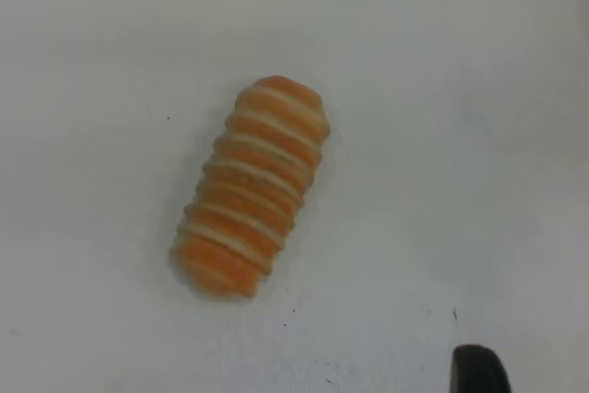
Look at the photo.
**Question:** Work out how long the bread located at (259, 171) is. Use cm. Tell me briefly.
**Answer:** The longest side of the bread located at (259, 171) is approximately 14.7 cm.

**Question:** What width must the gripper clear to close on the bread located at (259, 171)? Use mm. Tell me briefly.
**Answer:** Measured across, the bread located at (259, 171) comes to 61 mm.

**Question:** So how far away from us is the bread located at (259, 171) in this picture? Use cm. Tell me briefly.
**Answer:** The bread located at (259, 171) has a depth from the camera of 42.0 cm.

